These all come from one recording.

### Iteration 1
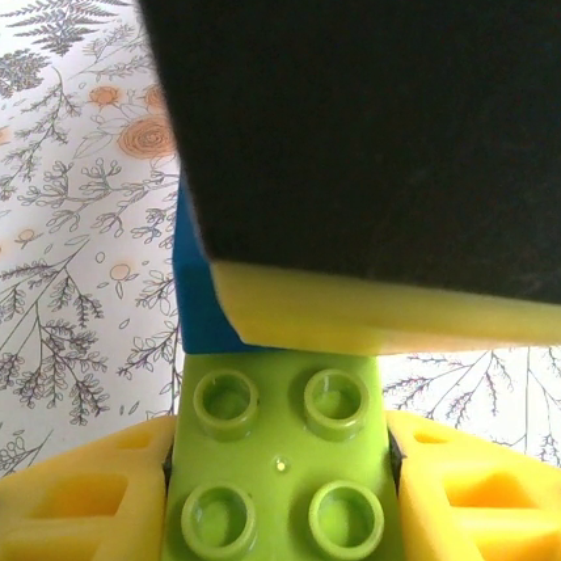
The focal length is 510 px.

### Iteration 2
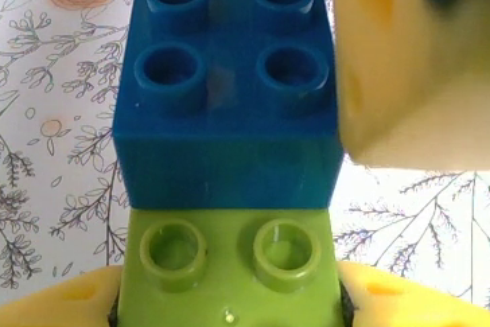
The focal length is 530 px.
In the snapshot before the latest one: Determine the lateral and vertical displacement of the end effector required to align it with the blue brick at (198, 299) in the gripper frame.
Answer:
1.2 centimeters left, 3.5 centimeters up
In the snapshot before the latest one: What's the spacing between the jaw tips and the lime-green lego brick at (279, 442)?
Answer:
~2.2 centimeters
